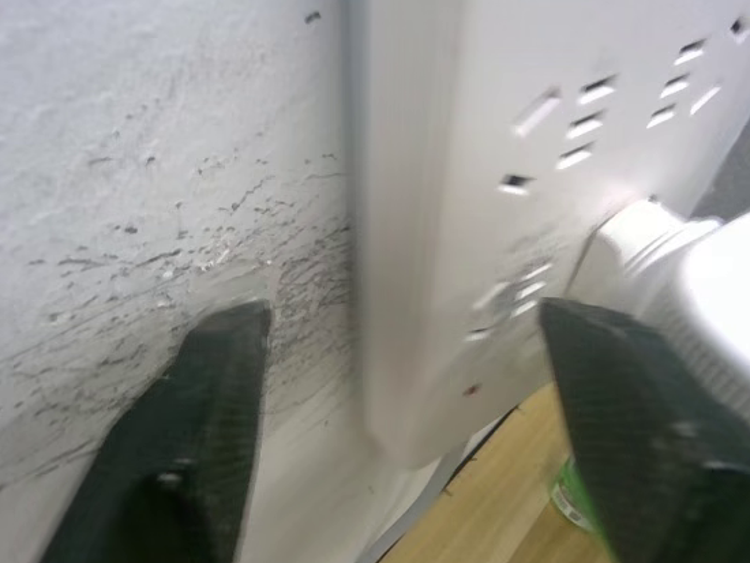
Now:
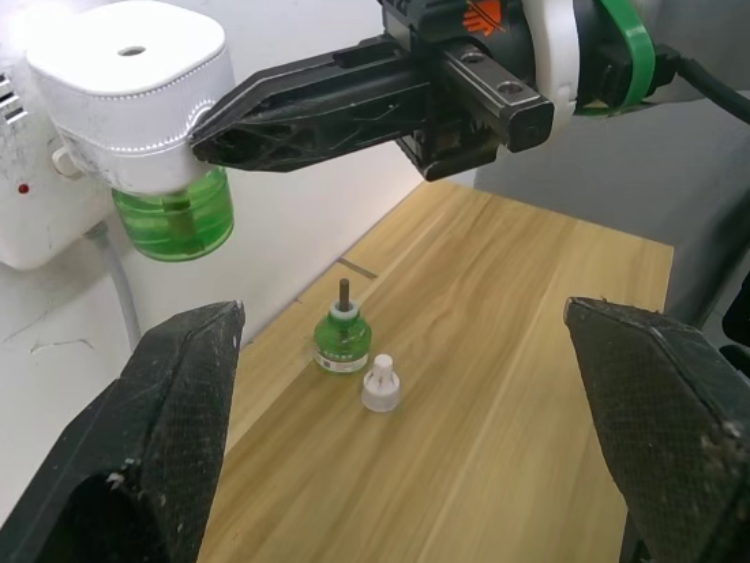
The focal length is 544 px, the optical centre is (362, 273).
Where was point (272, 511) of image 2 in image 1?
out of view
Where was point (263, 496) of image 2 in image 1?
out of view
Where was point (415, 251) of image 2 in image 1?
hidden
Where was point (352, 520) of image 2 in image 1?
out of view
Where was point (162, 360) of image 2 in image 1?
on the gripper
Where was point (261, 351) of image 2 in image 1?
[487, 470]
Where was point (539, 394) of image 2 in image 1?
out of view
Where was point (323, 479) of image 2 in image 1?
out of view
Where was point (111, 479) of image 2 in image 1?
on the gripper
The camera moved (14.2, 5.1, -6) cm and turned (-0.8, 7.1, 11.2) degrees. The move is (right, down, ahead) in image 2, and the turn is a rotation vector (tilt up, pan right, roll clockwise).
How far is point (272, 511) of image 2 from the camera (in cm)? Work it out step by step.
Match in image 1: out of view, so can't triangulate
Depth ≈ 32.2 cm
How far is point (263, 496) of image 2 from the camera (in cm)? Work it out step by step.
Match in image 1: out of view, so can't triangulate
Depth ≈ 33.0 cm
